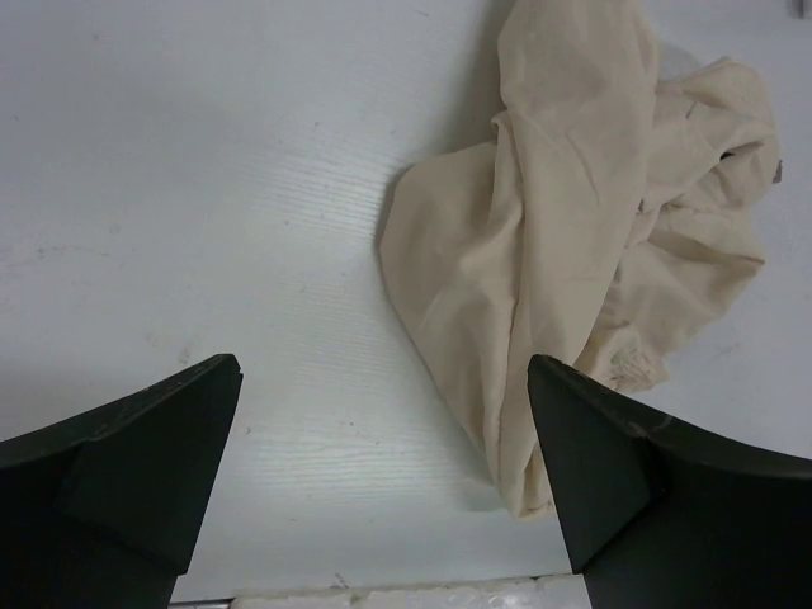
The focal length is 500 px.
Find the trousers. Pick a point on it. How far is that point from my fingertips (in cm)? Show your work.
Where the fingertips would meet: pixel (389, 365), depth ≈ 14.9 cm
Trousers: pixel (584, 254), depth ≈ 30.2 cm
Ahead = object depth - fingertip depth = 30.2 - 14.9 = 15.3 cm
Right of the fingertips ≈ 11.2 cm
Down from the fingertips ≈ -5.1 cm
Total distance = sqrt(ahead^2 + right^2 + down^2) = sqrt(15.3^2 + 11.2^2 + (-5.1)^2) = 19.6 cm
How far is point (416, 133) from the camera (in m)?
0.36
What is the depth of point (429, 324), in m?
0.34
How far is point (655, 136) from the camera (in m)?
0.32
